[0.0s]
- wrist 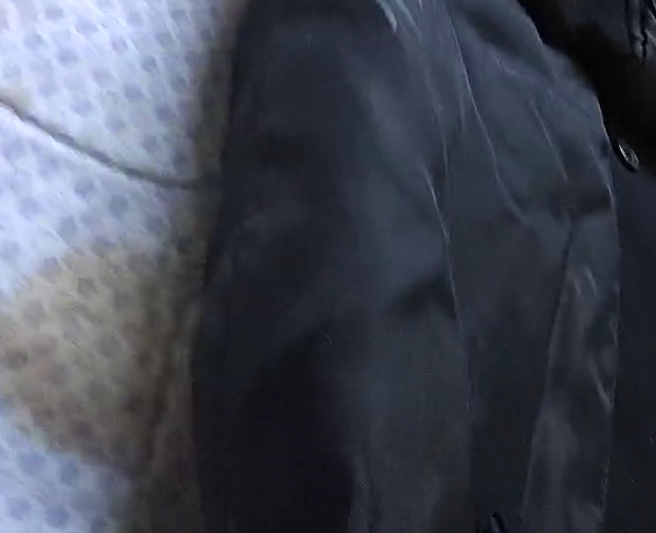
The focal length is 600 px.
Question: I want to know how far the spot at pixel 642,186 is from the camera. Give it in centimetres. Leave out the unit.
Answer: 20.1

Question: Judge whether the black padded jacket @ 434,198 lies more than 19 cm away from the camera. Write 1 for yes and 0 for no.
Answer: 0

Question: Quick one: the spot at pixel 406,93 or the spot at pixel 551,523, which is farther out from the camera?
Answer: spot at pixel 551,523

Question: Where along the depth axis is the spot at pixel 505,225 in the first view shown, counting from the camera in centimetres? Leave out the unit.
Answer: 12.8

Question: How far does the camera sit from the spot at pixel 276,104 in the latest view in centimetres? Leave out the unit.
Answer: 9.9

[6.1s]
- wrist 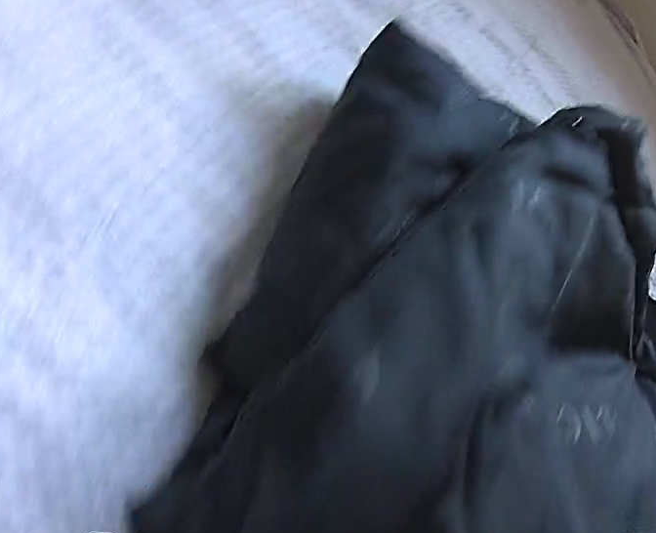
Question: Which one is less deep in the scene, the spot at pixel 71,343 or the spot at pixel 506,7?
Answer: spot at pixel 71,343

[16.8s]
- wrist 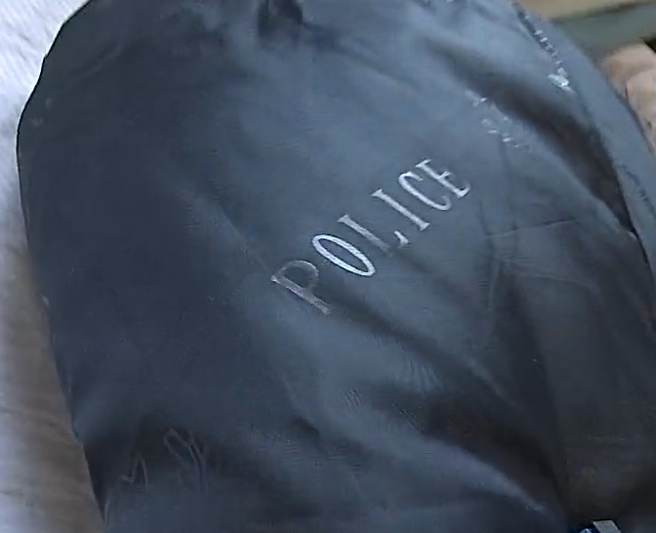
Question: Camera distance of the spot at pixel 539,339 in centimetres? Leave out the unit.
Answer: 12.4

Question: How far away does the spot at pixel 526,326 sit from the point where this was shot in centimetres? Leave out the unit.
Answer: 12.3

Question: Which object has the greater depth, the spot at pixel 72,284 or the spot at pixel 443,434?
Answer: spot at pixel 72,284

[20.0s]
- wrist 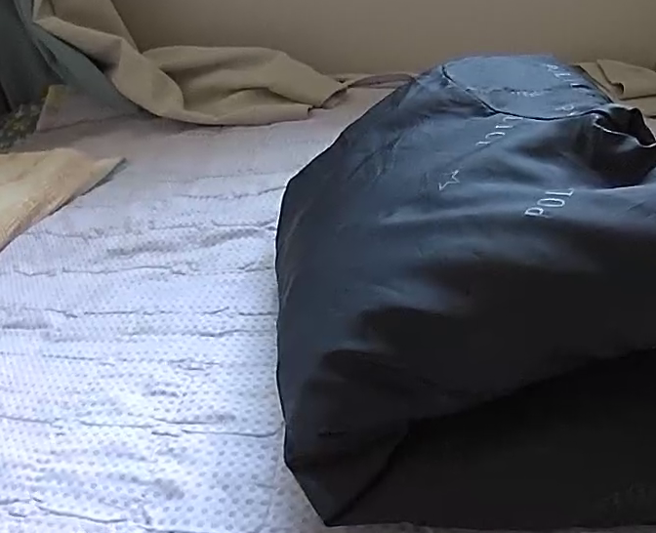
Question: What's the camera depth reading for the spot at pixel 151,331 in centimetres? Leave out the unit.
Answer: 44.7

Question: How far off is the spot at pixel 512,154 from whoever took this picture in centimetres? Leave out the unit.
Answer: 27.6

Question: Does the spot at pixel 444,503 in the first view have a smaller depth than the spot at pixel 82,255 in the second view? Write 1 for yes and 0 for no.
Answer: 1

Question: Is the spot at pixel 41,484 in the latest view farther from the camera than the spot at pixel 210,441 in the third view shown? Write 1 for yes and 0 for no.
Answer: 1

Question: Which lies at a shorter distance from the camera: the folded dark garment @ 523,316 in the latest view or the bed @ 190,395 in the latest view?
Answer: folded dark garment

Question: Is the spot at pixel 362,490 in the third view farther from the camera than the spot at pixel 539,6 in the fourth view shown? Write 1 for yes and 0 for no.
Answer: 0

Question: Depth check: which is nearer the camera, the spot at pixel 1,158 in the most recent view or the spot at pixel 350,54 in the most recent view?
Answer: spot at pixel 1,158 in the most recent view

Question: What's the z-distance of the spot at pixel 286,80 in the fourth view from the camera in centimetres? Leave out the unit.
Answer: 93.3

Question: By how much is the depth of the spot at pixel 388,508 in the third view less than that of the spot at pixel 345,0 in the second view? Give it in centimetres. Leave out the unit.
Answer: 21.8

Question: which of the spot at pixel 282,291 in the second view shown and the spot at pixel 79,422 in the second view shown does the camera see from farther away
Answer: spot at pixel 282,291 in the second view shown

